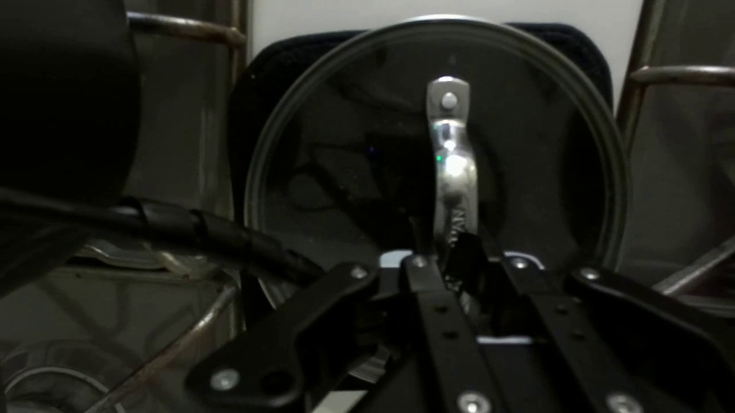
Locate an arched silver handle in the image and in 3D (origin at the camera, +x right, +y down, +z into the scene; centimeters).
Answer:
[457, 172], at (3.4, -1.4, 16.4)

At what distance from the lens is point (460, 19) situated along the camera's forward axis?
0.177m

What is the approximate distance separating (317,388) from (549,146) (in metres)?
0.146

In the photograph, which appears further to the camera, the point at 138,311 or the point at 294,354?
the point at 138,311

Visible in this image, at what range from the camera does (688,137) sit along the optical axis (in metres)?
0.216

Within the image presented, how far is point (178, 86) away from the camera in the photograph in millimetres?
202

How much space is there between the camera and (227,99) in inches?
7.91

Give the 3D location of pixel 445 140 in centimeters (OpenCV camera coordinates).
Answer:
(3.1, -2.8, 17.4)

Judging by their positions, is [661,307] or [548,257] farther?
[548,257]

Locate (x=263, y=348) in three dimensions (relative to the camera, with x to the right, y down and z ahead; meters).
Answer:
(-0.023, 0.031, 0.091)

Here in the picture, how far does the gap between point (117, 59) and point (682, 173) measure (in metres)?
0.259

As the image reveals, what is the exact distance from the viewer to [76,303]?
0.246 m

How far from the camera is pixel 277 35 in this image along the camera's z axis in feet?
0.614

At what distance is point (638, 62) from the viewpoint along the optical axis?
188 millimetres

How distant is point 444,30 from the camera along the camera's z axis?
0.181 metres

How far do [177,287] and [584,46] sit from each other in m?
0.240

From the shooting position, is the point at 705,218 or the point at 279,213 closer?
the point at 279,213

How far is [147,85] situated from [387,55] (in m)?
0.116

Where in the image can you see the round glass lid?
(534, 172)
